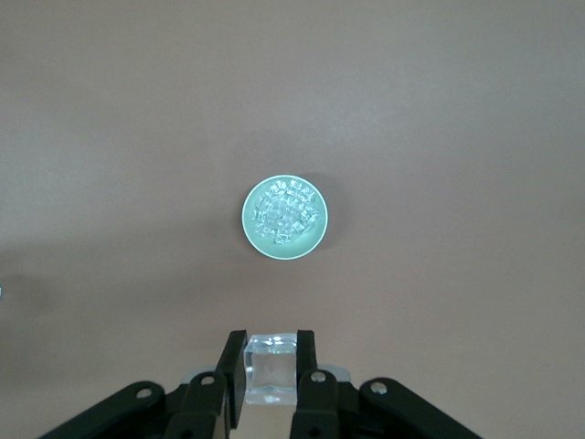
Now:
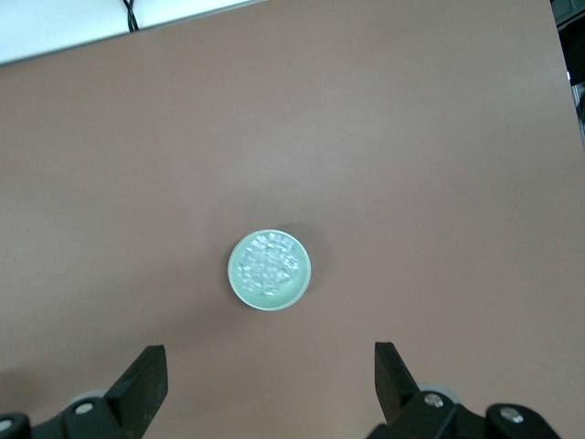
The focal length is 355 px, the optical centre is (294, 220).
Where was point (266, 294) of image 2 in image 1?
[278, 242]
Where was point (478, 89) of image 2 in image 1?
[556, 47]
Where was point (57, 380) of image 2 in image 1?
[68, 292]
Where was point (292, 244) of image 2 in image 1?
[312, 194]
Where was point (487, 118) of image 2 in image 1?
[559, 84]
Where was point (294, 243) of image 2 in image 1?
[315, 194]
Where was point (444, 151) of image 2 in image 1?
[499, 116]
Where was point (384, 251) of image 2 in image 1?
[410, 218]
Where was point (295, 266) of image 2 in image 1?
[312, 219]
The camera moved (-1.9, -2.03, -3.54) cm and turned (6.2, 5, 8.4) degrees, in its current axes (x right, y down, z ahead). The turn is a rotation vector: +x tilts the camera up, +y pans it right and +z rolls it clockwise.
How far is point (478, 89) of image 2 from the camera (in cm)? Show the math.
In image 1: (556, 47)
Lens distortion: small
With the camera's turn undone = (556, 47) rotated by (-6.2, -5, -8.4) degrees = (478, 70)
Disparity in y = 70 − 89 = -19 px
Pixels from centre = 70 − 220 = -150 px
Depth = (focal length × move down − pixels from centre × move ahead) ÷ disparity = (355 × (-2.03) − (-150) × (-3.54)) ÷ (-19) = (-720.65 − 531) ÷ (-19) = -1251.65 ÷ (-19) = 65.9 cm
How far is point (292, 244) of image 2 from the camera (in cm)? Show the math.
In image 1: (312, 194)
Lens distortion: small
With the camera's turn undone = (312, 194) rotated by (-6.2, -5, -8.4) degrees = (280, 232)
Disparity in x = 280 − 292 = -12 px
Pixels from centre = 280 − 294 = -14 px
Depth = (focal length × move right − pixels from centre × move ahead) ÷ disparity = (355 × (-1.9) − (-14) × (-3.54)) ÷ (-12) = (-674.5 − 49.56) ÷ (-12) = -724.06 ÷ (-12) = 60.3 cm
